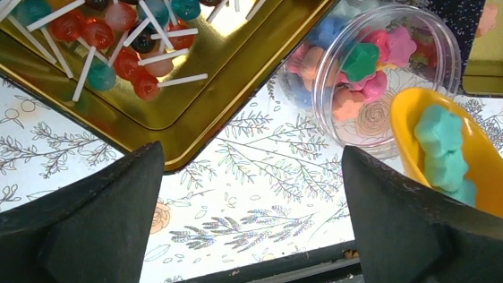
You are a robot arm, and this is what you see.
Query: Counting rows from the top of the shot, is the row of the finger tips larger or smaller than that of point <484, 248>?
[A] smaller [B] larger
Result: A
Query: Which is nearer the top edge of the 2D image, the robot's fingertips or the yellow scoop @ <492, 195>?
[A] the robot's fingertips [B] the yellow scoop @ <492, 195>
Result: A
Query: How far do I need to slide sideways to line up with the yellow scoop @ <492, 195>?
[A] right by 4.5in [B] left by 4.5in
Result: A
